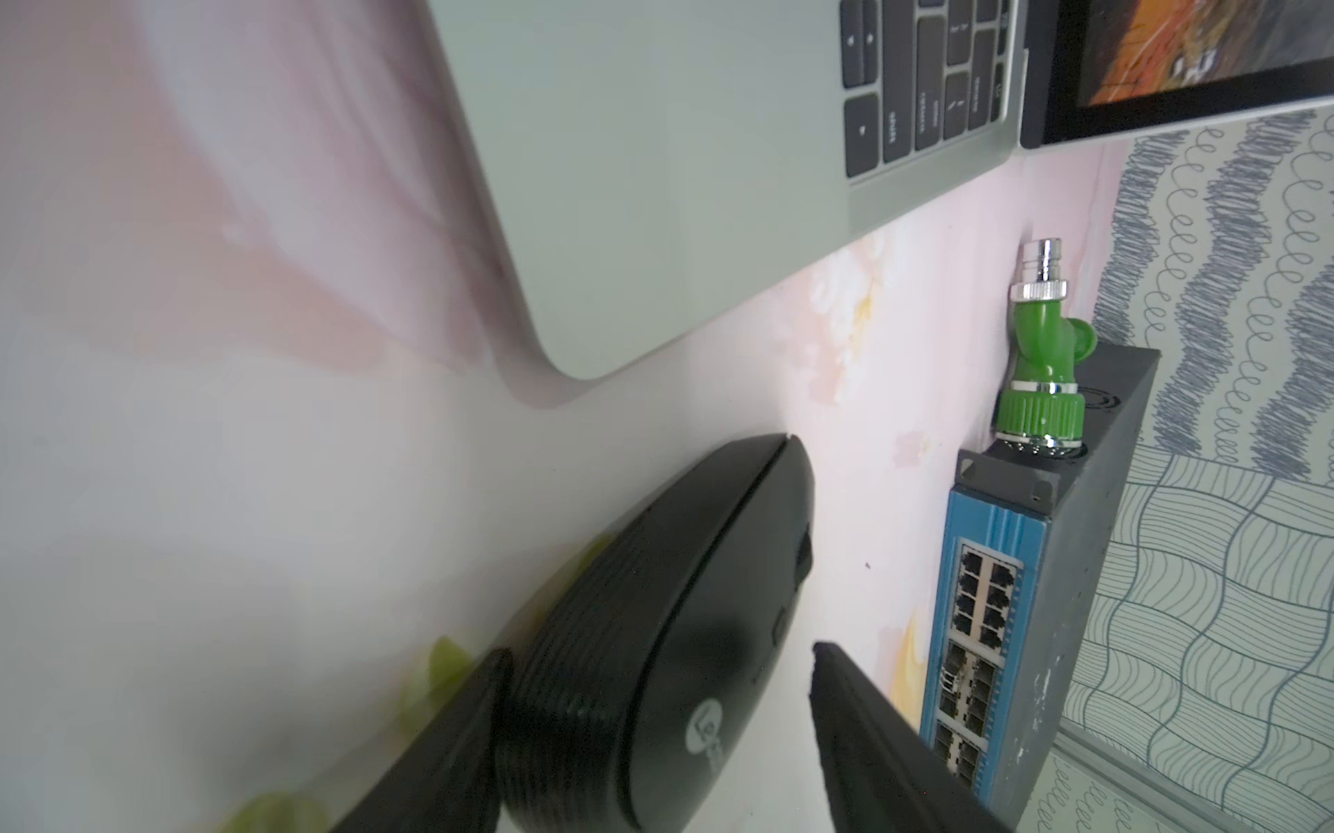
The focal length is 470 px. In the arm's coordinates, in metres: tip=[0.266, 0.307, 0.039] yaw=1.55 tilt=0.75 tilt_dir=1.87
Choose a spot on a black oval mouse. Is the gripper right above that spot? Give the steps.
Black oval mouse: at (649, 612)
Spot straight below the gripper: (663, 673)
Gap right in the picture ≈ -0.007 m
Gap up in the picture ≈ 0.019 m
Picture right, in the arm's axes = (cos(yaw), sin(yaw)) = (cos(1.55), sin(1.55)) = (0.021, 1.000)
Picture up, in the arm's axes = (-sin(yaw), cos(yaw)) = (-1.000, 0.021)
Move = gap right * picture right + gap up * picture up = -0.007 * (0.021, 1.000) + 0.019 * (-1.000, 0.021) = (-0.019, -0.007) m
New position = tip + move = (0.266, 0.307) + (-0.019, -0.007) = (0.247, 0.300) m
Distance to move = sqrt((-0.019)^2 + (-0.007)^2) = 0.02025 m
Lined up (within 0.02 m)? 0.02025 >= 0.02, so no
